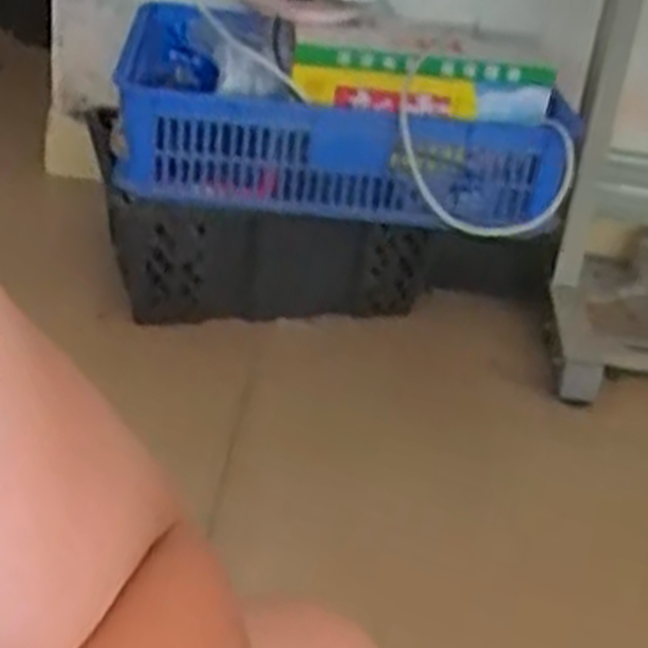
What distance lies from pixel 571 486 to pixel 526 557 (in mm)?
129

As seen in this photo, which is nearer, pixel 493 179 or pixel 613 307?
pixel 493 179

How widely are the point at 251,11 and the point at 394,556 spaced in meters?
0.811

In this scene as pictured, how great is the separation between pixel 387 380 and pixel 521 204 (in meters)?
0.364

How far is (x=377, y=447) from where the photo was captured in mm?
1660

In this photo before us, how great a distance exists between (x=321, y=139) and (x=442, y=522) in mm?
610

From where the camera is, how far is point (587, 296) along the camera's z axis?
1.790 m

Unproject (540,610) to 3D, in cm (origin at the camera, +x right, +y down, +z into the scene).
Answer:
(30.1, 39.8, 157.3)

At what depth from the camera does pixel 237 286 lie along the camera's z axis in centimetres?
149.3

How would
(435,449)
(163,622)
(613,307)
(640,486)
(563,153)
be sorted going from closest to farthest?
(163,622), (563,153), (640,486), (435,449), (613,307)

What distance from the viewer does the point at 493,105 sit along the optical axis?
1431mm

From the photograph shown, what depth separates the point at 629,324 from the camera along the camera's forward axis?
1780 mm

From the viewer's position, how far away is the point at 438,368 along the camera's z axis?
158.7 cm

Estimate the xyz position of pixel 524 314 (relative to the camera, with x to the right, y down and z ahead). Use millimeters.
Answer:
(286, -14, 1604)

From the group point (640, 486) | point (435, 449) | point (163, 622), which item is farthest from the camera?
point (435, 449)

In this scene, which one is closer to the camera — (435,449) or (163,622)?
(163,622)

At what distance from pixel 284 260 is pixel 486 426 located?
37.0cm

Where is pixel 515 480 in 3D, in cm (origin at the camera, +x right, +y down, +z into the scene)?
(26.8, 21.8, 157.5)

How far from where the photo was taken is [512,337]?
1582mm

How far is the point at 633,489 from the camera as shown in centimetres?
148.0

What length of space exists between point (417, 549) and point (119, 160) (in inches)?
28.02

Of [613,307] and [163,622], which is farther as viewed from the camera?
[613,307]

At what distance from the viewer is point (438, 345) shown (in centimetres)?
157.9
